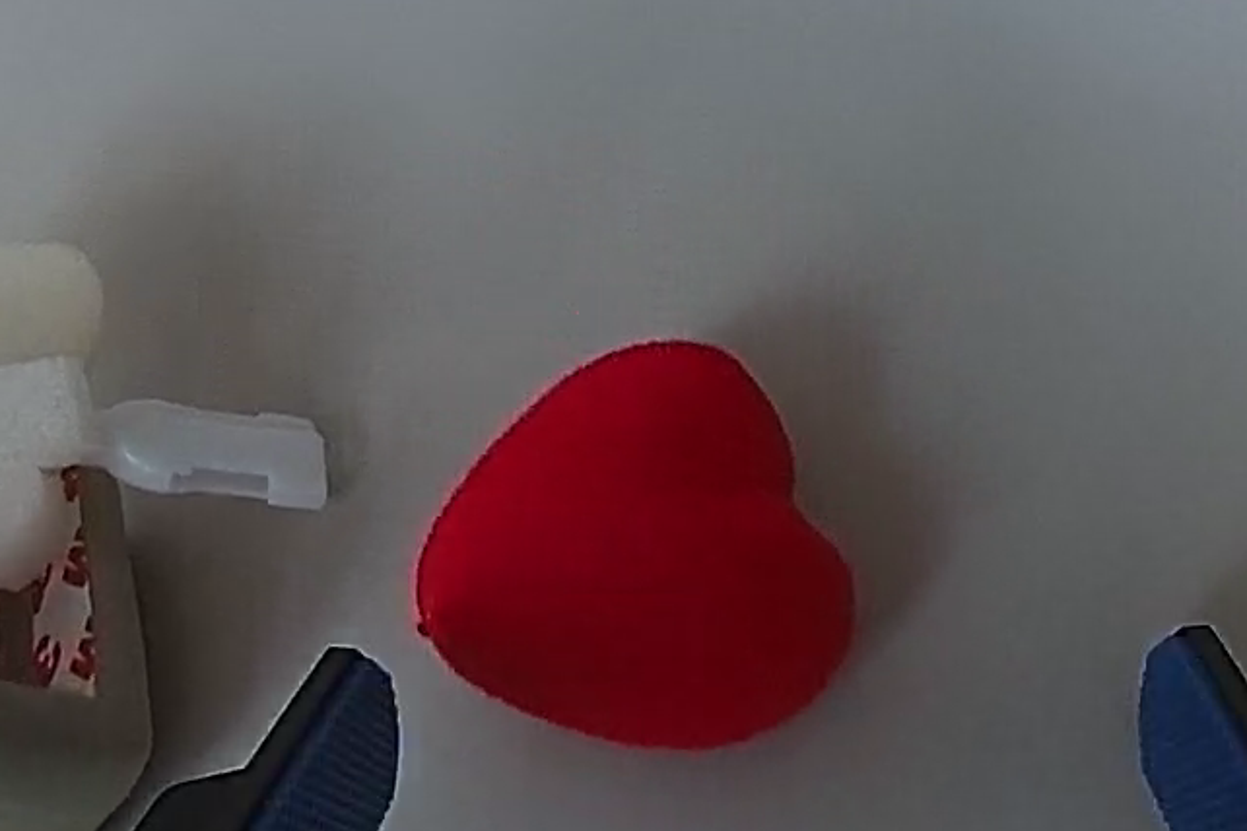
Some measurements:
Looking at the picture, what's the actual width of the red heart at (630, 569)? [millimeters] Probably around 42 mm.
